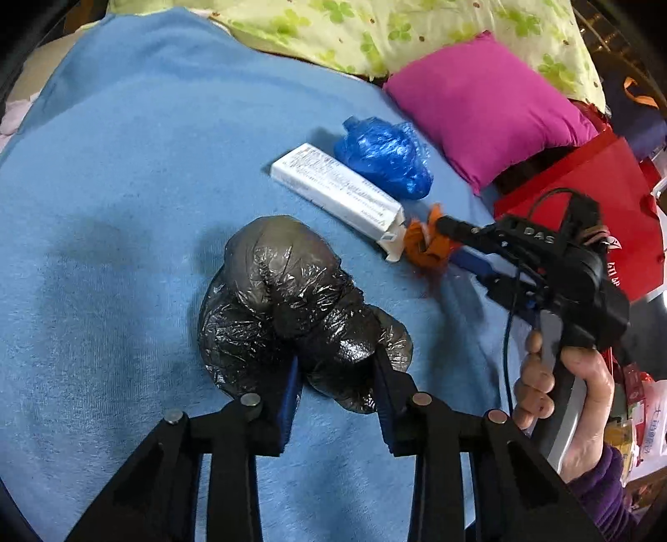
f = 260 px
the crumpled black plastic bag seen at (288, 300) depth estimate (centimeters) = 10.6
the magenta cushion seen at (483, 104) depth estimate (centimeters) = 31.3
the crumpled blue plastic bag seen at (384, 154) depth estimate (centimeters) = 18.8
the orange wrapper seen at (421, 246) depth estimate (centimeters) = 20.2
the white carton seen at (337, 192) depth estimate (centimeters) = 17.6
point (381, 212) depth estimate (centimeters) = 18.0
